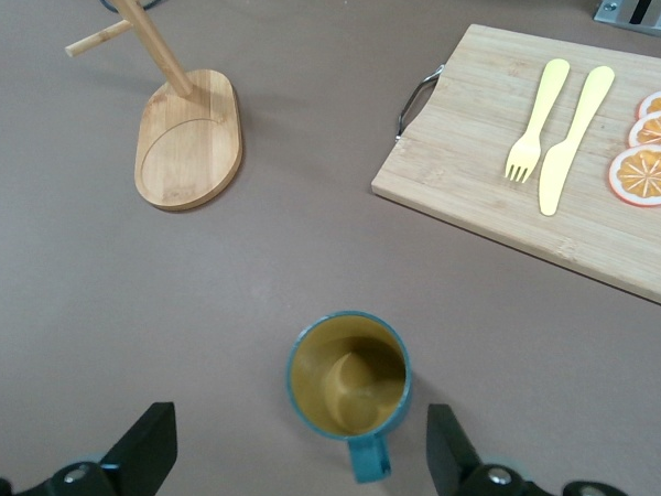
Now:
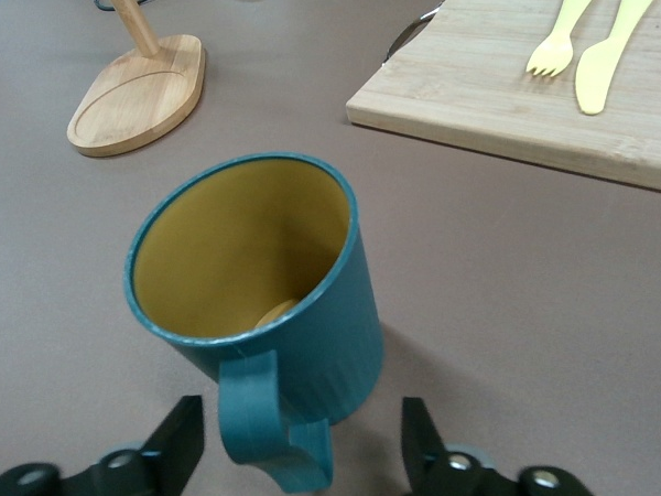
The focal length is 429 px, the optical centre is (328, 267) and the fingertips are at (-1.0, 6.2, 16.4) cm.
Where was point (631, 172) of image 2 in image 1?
[568, 264]
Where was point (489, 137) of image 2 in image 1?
[477, 227]
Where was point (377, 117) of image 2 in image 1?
[395, 197]
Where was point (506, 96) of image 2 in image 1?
[490, 189]
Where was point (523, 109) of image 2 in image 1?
[502, 204]
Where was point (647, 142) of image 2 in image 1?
[579, 245]
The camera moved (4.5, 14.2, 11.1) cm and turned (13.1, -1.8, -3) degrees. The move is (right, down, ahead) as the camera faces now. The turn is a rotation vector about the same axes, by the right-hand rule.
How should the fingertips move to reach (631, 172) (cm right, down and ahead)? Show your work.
Same point in image 1: (568, 264)
Lens distortion: small
Without the rotation = (568, 264) rotated by (-13.1, 1.8, 3) degrees = (591, 378)
Disparity in y = 378 - 172 = 206 px
Pixels from centre = 378 - 267 = 111 px
Depth = (focal length · move down - pixels from centre · move ahead) / disparity = (429 · 14.2 - 111 · 11.1) / 206 = (6091.8 - 1232.1) / 206 = 4859.7 / 206 = 23.6 cm
Right of the camera ≈ 16.9 cm
Down from the camera ≈ -5.3 cm
Offset = (right, down, depth) - fingertips = (16.9, -5.3, 23.6) - (-1.0, 6.2, 16.4) = (17.9, -11.5, 7.2) cm
Between the fingers? no
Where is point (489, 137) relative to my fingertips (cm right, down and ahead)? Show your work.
Same point in image 1: (477, 227)
Lens distortion: small
Without the rotation = (477, 227) rotated by (-13.1, 1.8, 3) degrees = (493, 334)
Disparity in y = 334 - 137 = 197 px
Pixels from centre = 334 - 267 = 67 px
Depth = (focal length · move down - pixels from centre · move ahead) / disparity = (429 · 14.2 - 67 · 11.1) / 197 = (6091.8 - 743.7) / 197 = 5348.1 / 197 = 27.1 cm
Right of the camera = (x - centre x) · depth / focal length = (489 - 328) · 27.1 / 429 = 10.2 cm
Down from the camera = (y - centre y) · depth / focal length = (137 - 267) · 27.1 / 429 = -8.2 cm
Offset = (right, down, depth) - fingertips = (10.2, -8.2, 27.1) - (-1.0, 6.2, 16.4) = (11.2, -14.4, 10.7) cm
Between the fingers? no
